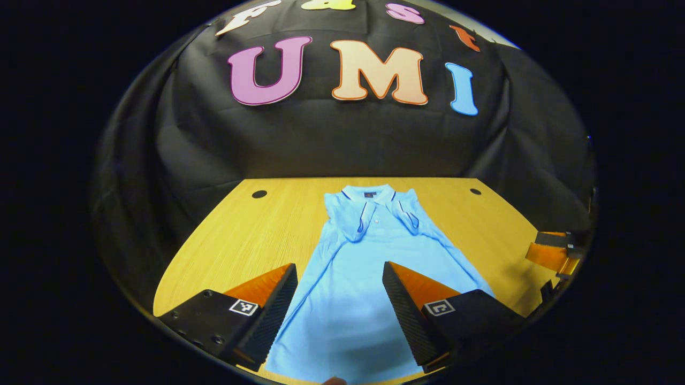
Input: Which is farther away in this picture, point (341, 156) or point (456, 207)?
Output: point (341, 156)
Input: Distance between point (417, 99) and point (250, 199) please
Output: 67.4 cm
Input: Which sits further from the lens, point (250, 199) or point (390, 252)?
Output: point (250, 199)
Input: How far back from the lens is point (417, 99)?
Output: 45.6 cm
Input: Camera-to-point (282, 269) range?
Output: 12.3 cm
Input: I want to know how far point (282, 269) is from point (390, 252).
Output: 24.8 cm
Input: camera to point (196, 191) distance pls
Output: 55.1 cm
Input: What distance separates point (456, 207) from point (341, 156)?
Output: 43.6 cm
